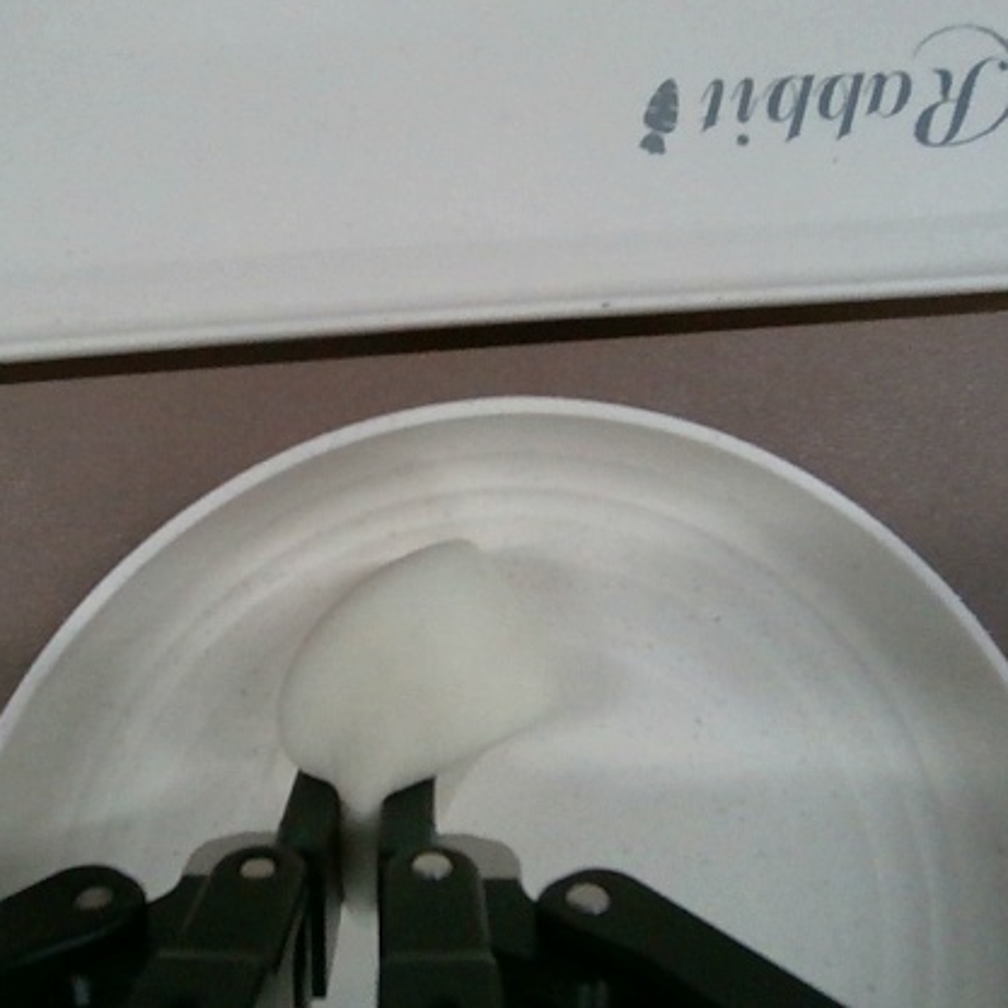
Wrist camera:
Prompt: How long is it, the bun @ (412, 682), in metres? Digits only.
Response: 0.050

